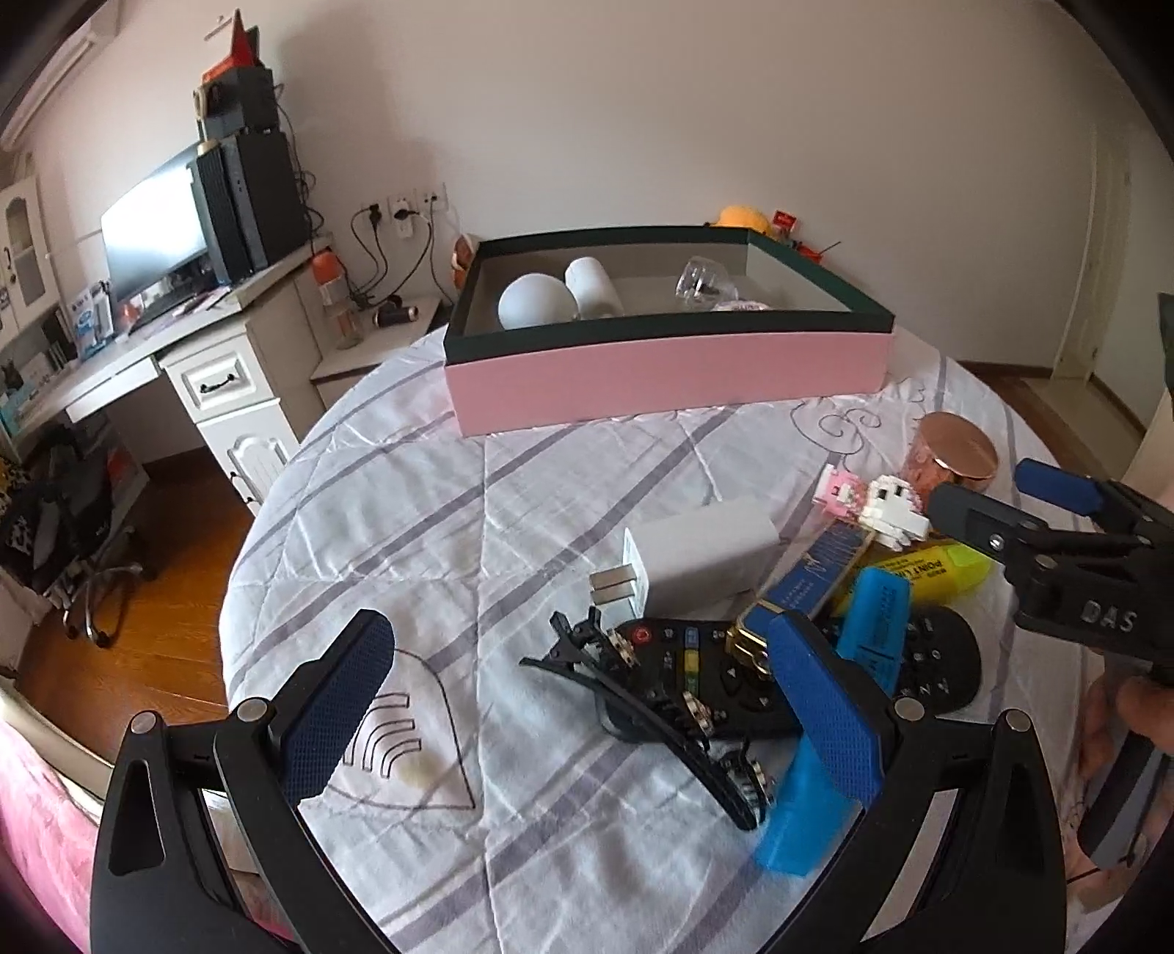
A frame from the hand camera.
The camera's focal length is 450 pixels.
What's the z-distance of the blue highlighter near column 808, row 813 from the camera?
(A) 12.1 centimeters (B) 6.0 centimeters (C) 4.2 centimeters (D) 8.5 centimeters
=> (D)
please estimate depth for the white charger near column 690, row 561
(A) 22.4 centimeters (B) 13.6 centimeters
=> (B)
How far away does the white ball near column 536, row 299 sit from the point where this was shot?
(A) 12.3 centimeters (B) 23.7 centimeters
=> (B)
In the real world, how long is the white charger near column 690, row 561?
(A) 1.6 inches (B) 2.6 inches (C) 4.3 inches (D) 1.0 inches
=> (B)
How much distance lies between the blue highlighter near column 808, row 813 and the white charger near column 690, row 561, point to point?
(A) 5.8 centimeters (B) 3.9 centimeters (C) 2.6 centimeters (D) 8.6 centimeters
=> (D)
